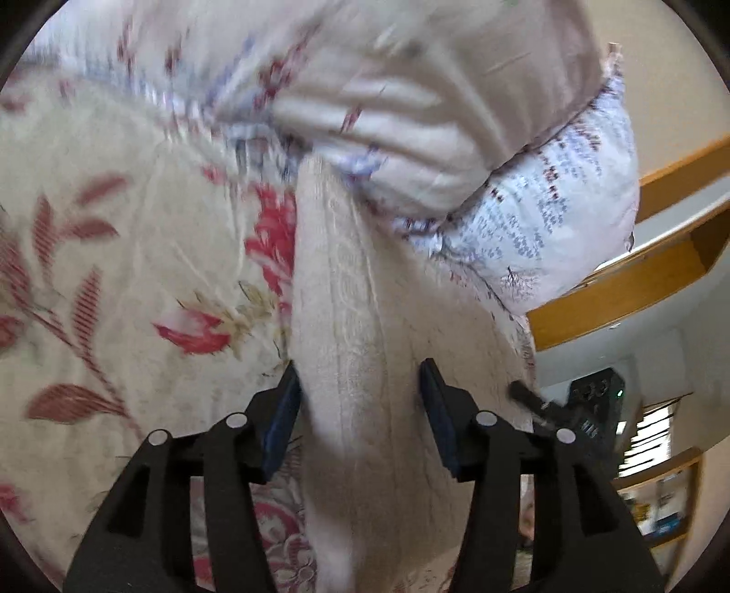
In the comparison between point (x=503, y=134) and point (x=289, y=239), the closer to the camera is point (x=289, y=239).
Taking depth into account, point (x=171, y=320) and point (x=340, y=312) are 77 mm apart.
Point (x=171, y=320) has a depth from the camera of 102 mm.
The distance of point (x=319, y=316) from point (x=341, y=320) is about 10 mm.
